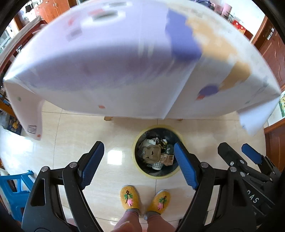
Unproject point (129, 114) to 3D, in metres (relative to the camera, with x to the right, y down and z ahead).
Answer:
(-0.019, 0.003, 0.209)

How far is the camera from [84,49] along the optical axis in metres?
0.080

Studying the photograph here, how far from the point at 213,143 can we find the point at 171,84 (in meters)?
0.819

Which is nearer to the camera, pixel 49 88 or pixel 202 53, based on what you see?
pixel 202 53

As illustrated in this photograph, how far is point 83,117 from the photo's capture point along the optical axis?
78.0 centimetres

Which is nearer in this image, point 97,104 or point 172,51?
point 172,51

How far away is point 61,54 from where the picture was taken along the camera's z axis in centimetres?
8.2

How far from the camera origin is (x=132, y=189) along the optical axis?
586 mm

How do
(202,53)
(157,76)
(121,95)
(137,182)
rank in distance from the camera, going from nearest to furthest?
(202,53)
(157,76)
(121,95)
(137,182)

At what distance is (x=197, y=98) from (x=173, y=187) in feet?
2.435

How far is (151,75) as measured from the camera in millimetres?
108

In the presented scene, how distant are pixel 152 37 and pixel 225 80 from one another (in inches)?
4.03

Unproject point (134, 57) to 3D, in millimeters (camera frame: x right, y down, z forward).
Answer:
(-4, -50, 89)

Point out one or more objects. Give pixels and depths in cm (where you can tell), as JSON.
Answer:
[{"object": "table", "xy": [107, 71], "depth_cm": 10.3}, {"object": "trash bin", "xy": [140, 135]}, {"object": "pale tiled floor", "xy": [71, 135], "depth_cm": 72.0}]

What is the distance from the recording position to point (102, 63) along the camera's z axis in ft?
0.310

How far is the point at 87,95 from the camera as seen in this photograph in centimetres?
14.4

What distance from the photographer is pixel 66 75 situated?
0.340ft

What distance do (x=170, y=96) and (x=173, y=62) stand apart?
5.8cm
